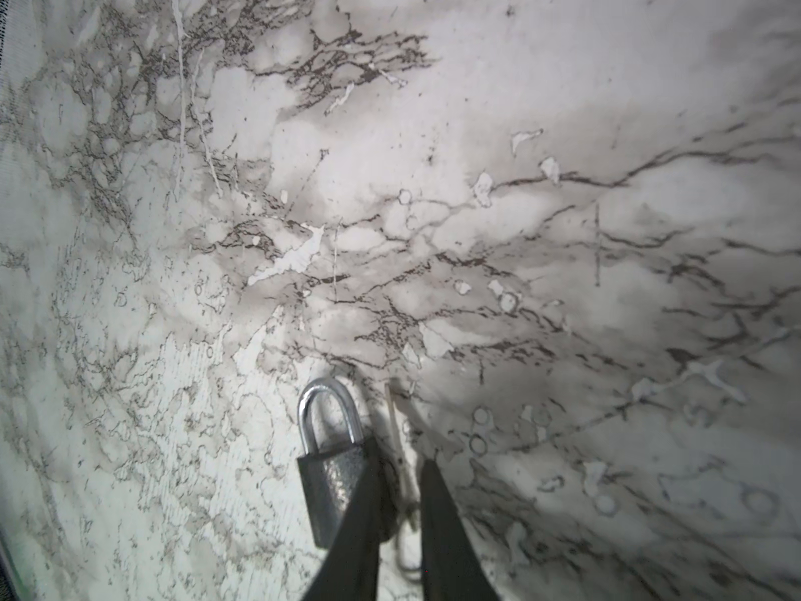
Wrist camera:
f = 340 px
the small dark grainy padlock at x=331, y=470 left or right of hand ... left
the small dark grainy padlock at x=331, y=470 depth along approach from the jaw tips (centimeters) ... 1
